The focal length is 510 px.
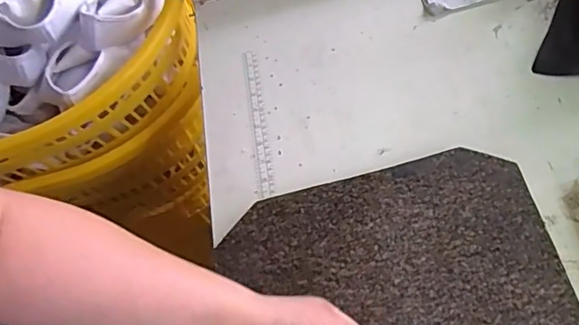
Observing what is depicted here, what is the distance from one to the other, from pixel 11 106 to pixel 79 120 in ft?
0.416

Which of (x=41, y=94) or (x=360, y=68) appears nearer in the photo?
(x=360, y=68)

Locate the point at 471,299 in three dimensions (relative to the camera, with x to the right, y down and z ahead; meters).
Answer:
(0.175, 0.131, 0.477)

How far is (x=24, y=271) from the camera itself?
0.363 meters

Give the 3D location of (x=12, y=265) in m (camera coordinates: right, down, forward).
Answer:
(-0.166, 0.061, 0.361)

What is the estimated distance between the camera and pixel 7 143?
71.4 cm

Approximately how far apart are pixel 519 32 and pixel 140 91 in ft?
1.762

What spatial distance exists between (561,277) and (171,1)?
0.608 m

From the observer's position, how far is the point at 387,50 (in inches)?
25.79

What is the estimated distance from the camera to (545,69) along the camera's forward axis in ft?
1.896

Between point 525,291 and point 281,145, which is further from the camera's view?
point 281,145

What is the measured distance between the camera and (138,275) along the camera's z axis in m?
0.386

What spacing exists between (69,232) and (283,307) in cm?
15.7

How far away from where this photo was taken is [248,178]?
61.6cm

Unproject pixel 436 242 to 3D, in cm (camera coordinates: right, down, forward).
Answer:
(15.1, 8.2, 51.0)

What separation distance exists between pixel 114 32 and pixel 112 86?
0.092 metres

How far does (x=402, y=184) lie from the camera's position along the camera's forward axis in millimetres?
546

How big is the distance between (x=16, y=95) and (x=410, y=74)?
562 mm

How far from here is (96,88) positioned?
0.718m

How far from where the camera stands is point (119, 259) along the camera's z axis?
1.265 ft

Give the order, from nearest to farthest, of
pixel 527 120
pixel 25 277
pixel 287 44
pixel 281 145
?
pixel 25 277
pixel 527 120
pixel 281 145
pixel 287 44

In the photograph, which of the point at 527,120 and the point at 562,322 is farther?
the point at 527,120

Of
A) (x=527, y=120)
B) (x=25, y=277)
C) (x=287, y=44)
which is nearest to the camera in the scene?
(x=25, y=277)
